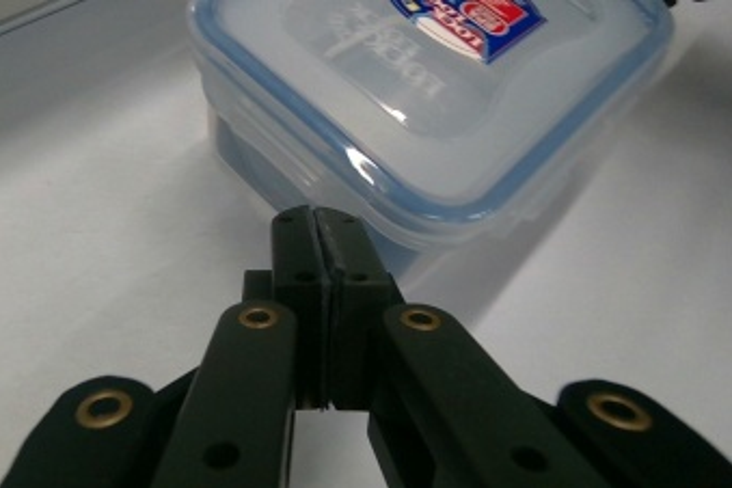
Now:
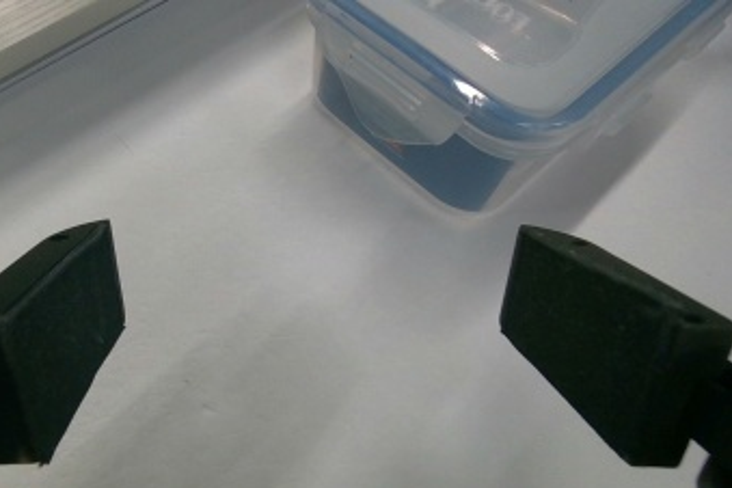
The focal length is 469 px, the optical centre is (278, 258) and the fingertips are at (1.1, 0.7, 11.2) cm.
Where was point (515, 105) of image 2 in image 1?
[424, 191]
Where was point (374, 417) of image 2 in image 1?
out of view
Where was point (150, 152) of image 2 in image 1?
[5, 205]
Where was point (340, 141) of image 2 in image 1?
[238, 197]
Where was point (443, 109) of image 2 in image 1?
[343, 189]
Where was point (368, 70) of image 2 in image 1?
[258, 132]
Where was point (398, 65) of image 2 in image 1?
[292, 132]
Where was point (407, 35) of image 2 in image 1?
[302, 96]
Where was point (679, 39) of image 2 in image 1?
[600, 113]
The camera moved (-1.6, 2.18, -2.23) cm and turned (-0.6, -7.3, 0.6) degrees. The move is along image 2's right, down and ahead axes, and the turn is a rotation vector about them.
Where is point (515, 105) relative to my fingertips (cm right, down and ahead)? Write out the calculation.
Same point in image 1: (424, 191)
Lens distortion: small
Without the rotation = (424, 191) rotated by (0.6, 7.3, -0.6) degrees = (492, 181)
Parallax in y = 181 − 105 = 76 px
Pixels from centre = 181 − 258 = -77 px
Depth = (focal length × move down − pixels from centre × move ahead) ÷ parallax = (469 × 2.18 − (-77) × (-2.23)) ÷ 76 = (1022.42 − 171.71) ÷ 76 = 850.71 ÷ 76 = 11.2 cm
Right of the camera = (x − centre x) × depth ÷ focal length = (515 − 278) × 11.2 ÷ 469 = 5.7 cm
Down from the camera = (y − centre y) × depth ÷ focal length = (105 − 258) × 11.2 ÷ 469 = -3.7 cm
Offset = (right, down, depth) − fingertips = (5.7, -3.7, 11.2) − (1.1, 0.7, 11.2) = (4.6, -4.4, 0.0) cm
Is that point where the fingertips would close? no
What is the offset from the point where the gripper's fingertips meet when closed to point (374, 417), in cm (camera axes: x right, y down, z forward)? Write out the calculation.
Same point in image 1: out of view, so can't triangulate
Depth ≈ 12.6 cm
Right of the camera = (x − centre x) × depth ÷ focal length = (374 − 278) × 12.6 ÷ 469 = 2.6 cm
Down from the camera = (y − centre y) × depth ÷ focal length = (417 − 258) × 12.6 ÷ 469 = 4.3 cm
Offset = (right, down, depth) − fingertips = (2.6, 4.3, 12.6) − (1.1, 0.7, 11.2) = (1.5, 3.6, 1.4) cm
Is that point where the fingertips would close? no
